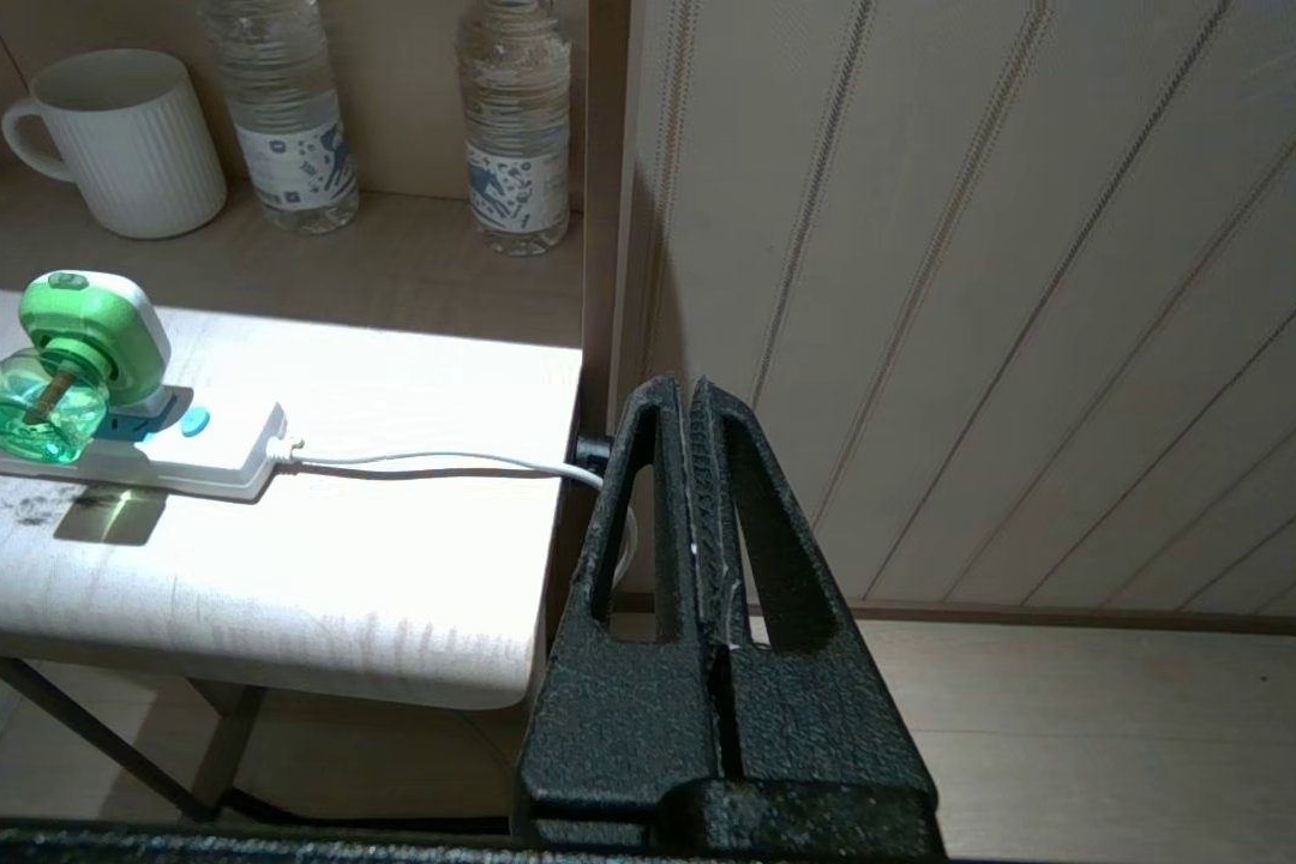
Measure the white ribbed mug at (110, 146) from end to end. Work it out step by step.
Actual size: about 11.8 cm
Endpoints: (80, 56), (141, 238)
Size in pixels = sqrt((141 - 80)^2 + (238 - 56)^2) = 192 px
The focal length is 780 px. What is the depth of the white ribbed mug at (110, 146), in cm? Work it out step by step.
Depth = focal length * actual size / size in pixels = 780 * 11.8 / 192 = 47.9 cm
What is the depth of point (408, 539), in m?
0.377
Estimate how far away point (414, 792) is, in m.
0.973
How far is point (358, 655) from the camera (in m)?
0.342
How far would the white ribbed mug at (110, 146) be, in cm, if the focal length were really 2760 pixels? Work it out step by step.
Depth = focal length * actual size / size in pixels = 2760 * 11.8 / 192 = 169.6 cm
